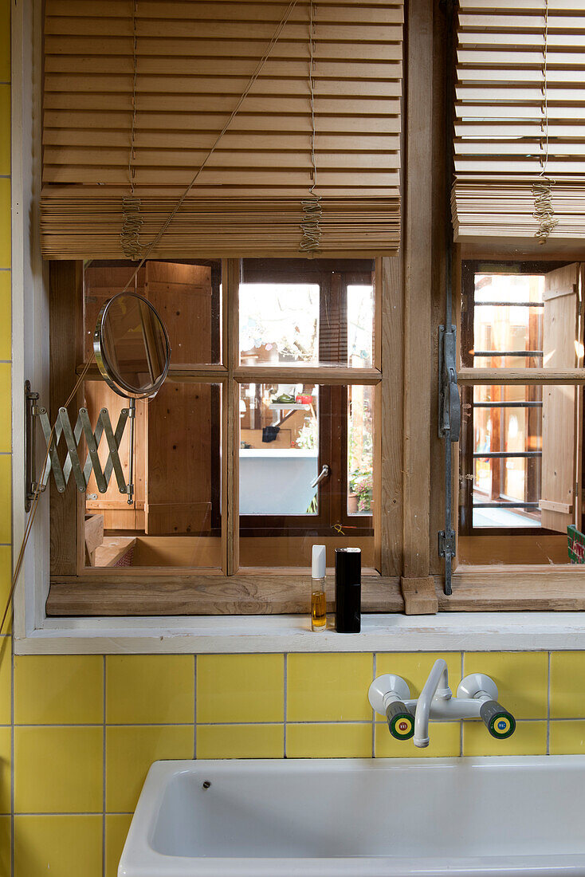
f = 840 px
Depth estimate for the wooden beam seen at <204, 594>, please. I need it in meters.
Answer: 1.482m
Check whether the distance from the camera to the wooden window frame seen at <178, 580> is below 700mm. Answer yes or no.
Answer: no
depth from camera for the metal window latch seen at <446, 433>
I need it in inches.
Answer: 58.6in
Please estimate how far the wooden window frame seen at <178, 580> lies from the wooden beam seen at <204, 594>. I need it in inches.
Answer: 2.1in
